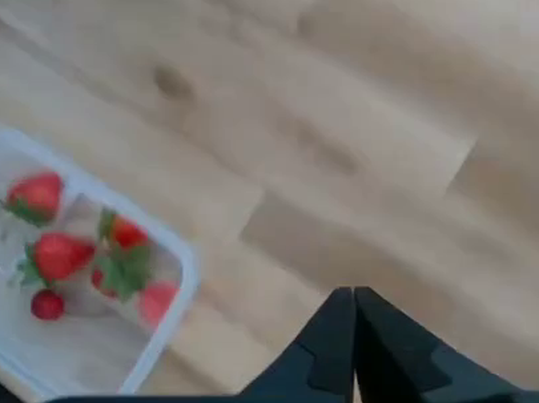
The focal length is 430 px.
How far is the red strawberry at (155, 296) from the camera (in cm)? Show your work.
Real size: about 3.2 cm
Opposite edges: (143, 320), (165, 280)
Apparent size = sqrt((165 - 143)^2 + (320 - 280)^2) = 46 px
Depth = focal length * real size / apparent size = 430 * 3.2 / 46 = 29.9 cm
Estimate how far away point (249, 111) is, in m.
0.30
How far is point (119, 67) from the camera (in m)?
0.32
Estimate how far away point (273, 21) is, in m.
0.30
